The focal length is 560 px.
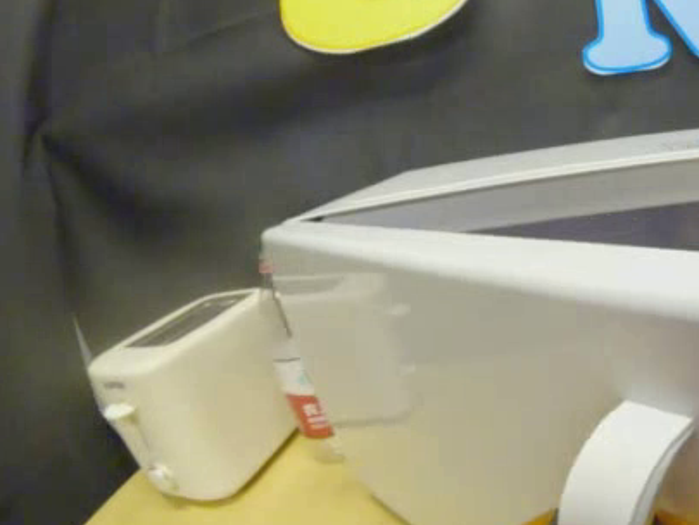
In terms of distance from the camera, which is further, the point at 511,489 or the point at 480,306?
the point at 511,489

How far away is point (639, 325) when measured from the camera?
11.4cm

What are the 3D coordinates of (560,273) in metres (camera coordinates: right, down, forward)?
(0.056, 0.003, 0.139)

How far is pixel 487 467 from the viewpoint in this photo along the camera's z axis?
8.14 inches

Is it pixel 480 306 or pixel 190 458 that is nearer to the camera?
pixel 480 306

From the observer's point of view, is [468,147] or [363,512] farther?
[468,147]

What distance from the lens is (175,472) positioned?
515mm

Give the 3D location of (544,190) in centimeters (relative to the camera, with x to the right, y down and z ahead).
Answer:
(12.0, -5.2, 32.7)

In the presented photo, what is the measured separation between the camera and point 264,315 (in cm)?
63.4

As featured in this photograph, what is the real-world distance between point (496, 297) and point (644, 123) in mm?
597

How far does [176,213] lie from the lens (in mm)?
855

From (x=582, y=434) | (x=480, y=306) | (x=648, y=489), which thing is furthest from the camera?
(x=480, y=306)

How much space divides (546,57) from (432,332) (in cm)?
59.1

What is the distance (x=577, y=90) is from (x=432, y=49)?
207 mm

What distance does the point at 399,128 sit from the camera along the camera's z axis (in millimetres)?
729

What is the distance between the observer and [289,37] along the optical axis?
748 millimetres

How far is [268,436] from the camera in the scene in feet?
1.96

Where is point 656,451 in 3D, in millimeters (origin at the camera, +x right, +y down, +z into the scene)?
(65, 50, 103)

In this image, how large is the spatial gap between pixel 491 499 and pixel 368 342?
0.10 meters

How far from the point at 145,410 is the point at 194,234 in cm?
41.4

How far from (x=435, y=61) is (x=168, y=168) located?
0.45 metres

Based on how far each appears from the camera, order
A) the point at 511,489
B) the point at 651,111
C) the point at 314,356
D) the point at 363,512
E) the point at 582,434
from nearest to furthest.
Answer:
the point at 582,434
the point at 511,489
the point at 314,356
the point at 363,512
the point at 651,111

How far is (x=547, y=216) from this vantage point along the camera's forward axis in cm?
33.1
